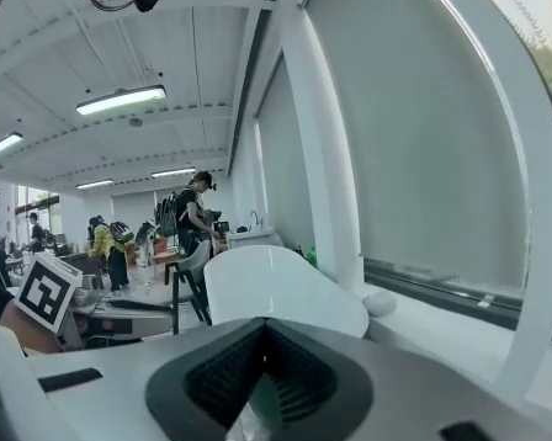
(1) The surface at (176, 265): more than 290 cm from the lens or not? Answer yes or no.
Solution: No
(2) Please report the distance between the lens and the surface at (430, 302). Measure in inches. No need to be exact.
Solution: 26 in
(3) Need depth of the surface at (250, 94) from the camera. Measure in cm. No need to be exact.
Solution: 227 cm
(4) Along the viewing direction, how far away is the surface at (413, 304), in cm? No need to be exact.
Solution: 70 cm
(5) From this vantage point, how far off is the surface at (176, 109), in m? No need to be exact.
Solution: 2.53 m
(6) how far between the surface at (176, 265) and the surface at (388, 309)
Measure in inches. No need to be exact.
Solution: 64 in
